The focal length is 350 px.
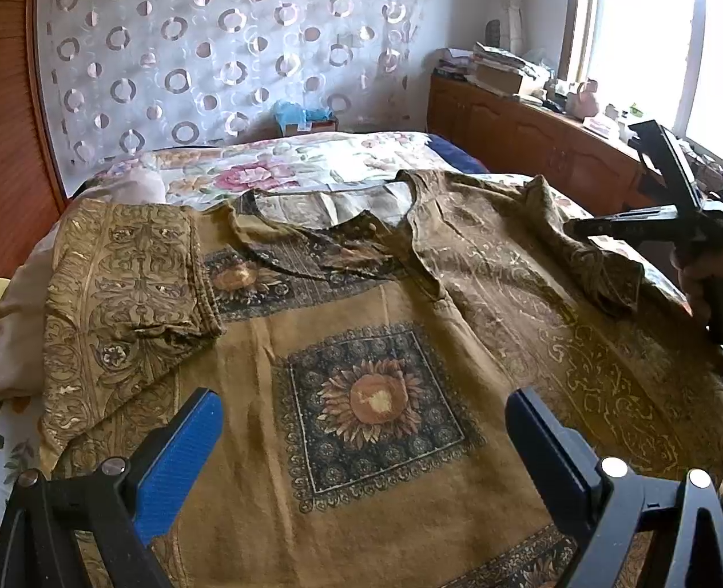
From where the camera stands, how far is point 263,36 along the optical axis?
149.1cm

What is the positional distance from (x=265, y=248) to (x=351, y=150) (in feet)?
3.494

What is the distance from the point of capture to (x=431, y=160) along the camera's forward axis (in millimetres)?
1224

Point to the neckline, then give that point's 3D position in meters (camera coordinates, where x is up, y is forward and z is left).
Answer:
[326,233], at (0.053, 0.304, 0.030)

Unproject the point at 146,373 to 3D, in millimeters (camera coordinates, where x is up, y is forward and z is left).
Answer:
(-45, 172, 123)

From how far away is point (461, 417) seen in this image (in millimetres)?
180

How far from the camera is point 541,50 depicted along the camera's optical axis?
59.89 inches

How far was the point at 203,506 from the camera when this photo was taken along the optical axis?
0.422ft

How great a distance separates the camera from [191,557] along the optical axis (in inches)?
4.21

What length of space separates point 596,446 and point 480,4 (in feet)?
8.551

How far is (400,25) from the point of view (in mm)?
1665

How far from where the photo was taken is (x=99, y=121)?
4.517ft

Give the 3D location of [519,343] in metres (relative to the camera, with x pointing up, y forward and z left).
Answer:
(-0.033, 0.222, -0.107)

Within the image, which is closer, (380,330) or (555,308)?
(380,330)

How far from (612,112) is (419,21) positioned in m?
1.257

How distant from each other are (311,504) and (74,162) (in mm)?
2248

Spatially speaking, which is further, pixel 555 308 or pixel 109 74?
pixel 109 74

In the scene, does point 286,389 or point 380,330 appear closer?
point 286,389
